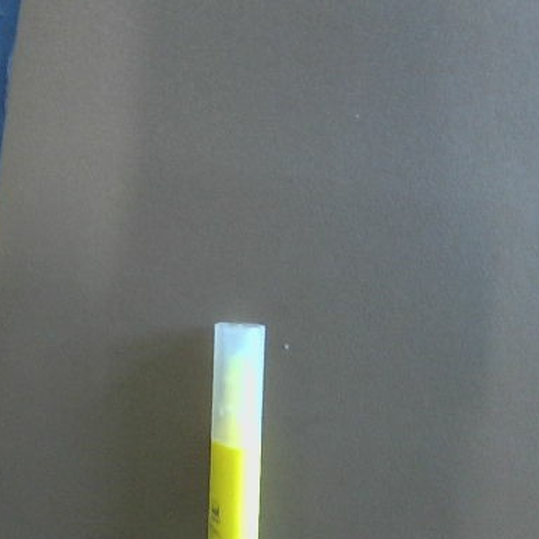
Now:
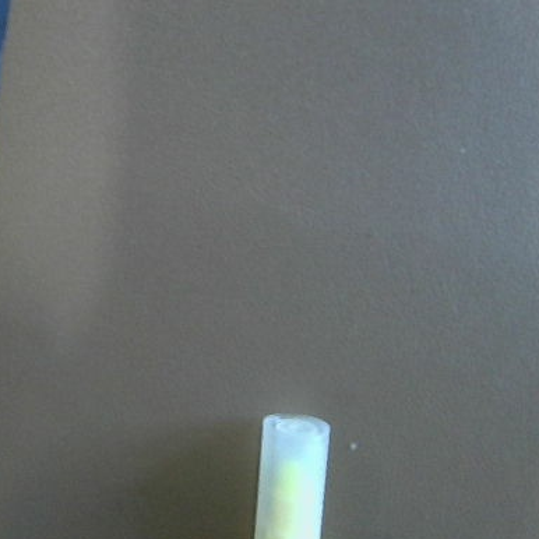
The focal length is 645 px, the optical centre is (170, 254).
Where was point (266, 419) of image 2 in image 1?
[216, 325]
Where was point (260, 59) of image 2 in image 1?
[203, 53]
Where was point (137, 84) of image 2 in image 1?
[113, 73]
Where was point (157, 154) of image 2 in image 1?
[129, 124]
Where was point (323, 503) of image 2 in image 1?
[266, 391]
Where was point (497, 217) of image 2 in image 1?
[387, 165]
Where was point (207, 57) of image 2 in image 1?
[164, 52]
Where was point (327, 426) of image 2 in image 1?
[263, 327]
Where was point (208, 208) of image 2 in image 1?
[169, 164]
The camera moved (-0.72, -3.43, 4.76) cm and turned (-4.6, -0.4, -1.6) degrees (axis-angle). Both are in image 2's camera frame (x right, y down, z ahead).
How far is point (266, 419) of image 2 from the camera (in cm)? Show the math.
Same point in image 1: (216, 325)
Lens distortion: small
Corrected for the turn = (216, 325) rotated by (4.6, 0.4, 1.6) degrees = (219, 274)
Parallax in y = 274 - 419 = -145 px
Pixels from centre = 274 - 254 = 20 px
Depth = (focal length * move down - pixels from centre * move ahead) / parallax = (645 * (-3.43) - 20 * 4.76) / (-145) = (-2212.35 - 95.2) / (-145) = -2307.55 / (-145) = 15.9 cm
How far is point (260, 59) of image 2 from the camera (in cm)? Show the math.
Same point in image 1: (203, 53)
Lens distortion: small
Corrected for the turn = (203, 53) rotated by (4.6, 0.4, 1.6) degrees = (215, -4)
Parallax in y = -4 - 59 = -63 px
Pixels from centre = -4 - 254 = -258 px
Depth = (focal length * move down - pixels from centre * move ahead) / parallax = (645 * (-3.43) - (-258) * 4.76) / (-63) = (-2212.35 - (-1228.08)) / (-63) = -984.27 / (-63) = 15.6 cm
